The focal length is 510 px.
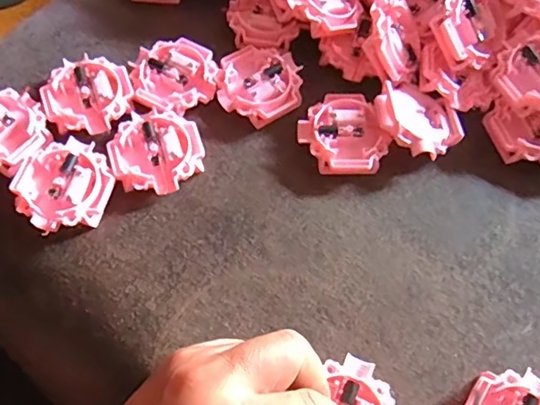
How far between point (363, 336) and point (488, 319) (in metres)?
0.07

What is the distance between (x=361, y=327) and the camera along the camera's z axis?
10.81 inches

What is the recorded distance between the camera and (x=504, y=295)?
0.28m

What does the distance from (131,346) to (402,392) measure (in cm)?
14.3

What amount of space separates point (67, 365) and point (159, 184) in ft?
0.37

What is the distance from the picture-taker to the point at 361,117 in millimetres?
314

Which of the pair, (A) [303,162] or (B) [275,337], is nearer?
(B) [275,337]

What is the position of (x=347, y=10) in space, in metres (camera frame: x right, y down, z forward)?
(0.050, -0.123, 0.334)

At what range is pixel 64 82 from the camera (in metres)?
0.32

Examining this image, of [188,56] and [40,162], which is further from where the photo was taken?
[188,56]

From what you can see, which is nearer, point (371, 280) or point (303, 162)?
point (371, 280)

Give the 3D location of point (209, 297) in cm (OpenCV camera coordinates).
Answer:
(-3.3, 5.2, 27.8)

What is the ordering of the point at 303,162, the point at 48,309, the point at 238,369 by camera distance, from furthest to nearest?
the point at 303,162, the point at 48,309, the point at 238,369

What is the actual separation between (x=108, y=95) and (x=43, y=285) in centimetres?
11.9

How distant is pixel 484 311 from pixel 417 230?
58 mm

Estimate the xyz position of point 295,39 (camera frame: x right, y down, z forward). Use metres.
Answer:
(0.017, -0.108, 0.346)

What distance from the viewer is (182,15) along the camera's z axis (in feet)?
1.22

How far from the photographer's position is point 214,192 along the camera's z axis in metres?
0.30

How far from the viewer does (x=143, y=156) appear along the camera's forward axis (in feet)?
0.99

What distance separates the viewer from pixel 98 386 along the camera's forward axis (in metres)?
0.28

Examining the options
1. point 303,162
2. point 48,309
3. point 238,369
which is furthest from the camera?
point 303,162

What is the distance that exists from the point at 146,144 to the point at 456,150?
0.630ft

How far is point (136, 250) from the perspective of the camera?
0.29 metres
